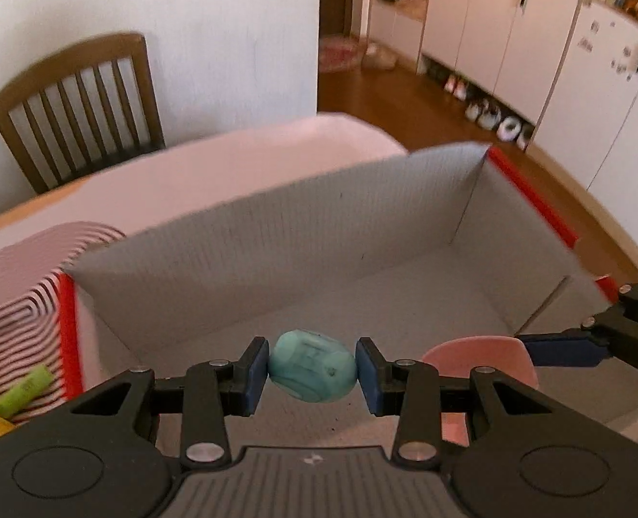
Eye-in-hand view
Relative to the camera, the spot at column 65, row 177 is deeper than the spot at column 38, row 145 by 11.6 cm.
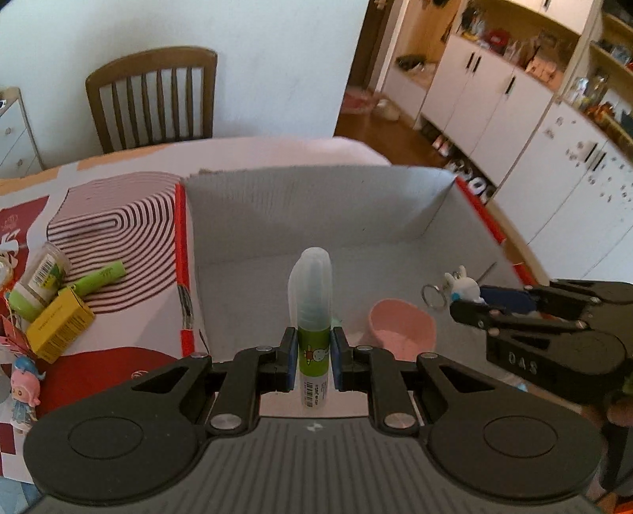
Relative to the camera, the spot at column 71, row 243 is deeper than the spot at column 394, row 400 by 19.5 cm.
